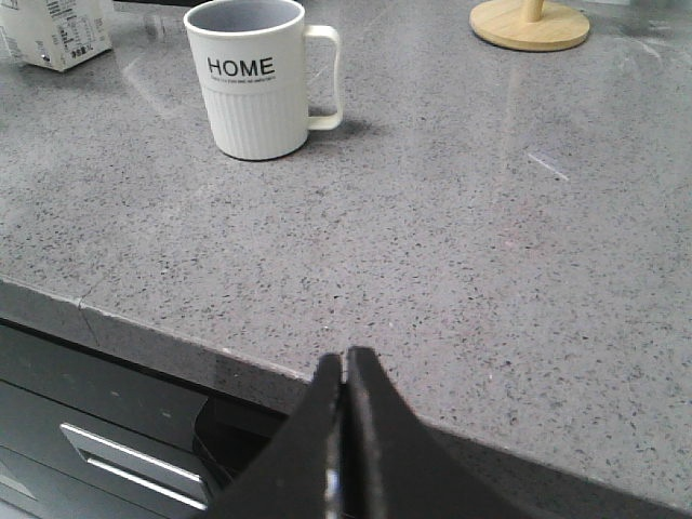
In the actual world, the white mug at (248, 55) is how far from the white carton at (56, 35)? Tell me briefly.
Just about 29.2 cm.
